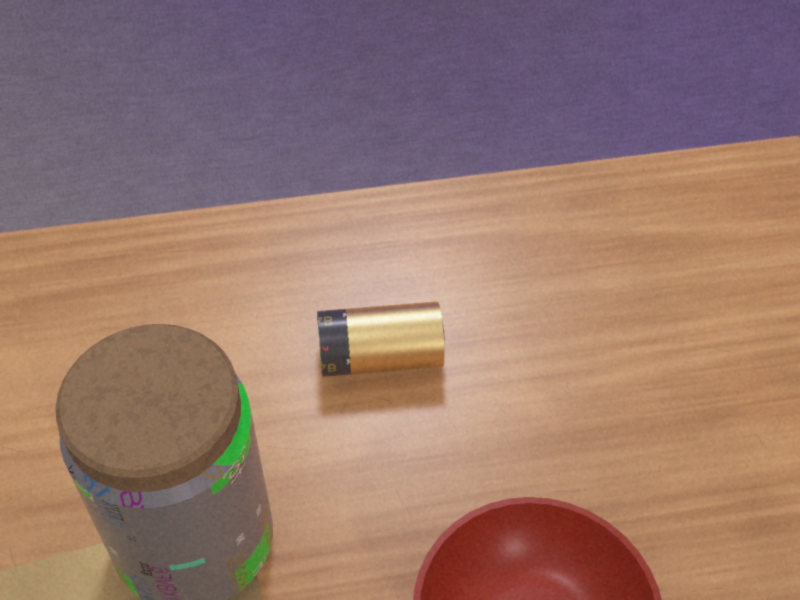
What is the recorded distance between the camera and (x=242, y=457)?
42.8cm

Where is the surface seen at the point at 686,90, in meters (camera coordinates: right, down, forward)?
(0.506, -0.370, 1.989)

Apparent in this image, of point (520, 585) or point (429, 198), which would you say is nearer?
point (520, 585)

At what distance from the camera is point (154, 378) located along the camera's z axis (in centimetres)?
42.1

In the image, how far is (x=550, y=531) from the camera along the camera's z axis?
499mm

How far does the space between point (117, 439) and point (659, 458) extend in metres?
0.27

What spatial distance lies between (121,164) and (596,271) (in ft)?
4.61

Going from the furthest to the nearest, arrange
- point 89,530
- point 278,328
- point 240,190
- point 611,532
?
point 240,190 → point 278,328 → point 89,530 → point 611,532

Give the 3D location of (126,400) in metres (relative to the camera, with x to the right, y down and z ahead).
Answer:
(-0.101, 0.037, 0.415)

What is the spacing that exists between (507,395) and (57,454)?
0.22m

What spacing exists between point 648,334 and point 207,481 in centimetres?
26.7

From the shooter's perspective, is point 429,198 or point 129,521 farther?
point 429,198

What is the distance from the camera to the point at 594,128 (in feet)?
6.34

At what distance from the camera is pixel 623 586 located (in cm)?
48.4

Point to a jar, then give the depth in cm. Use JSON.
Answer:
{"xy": [167, 462], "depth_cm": 40.0}

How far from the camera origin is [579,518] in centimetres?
49.3

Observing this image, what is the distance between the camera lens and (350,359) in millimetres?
549

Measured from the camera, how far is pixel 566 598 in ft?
1.62
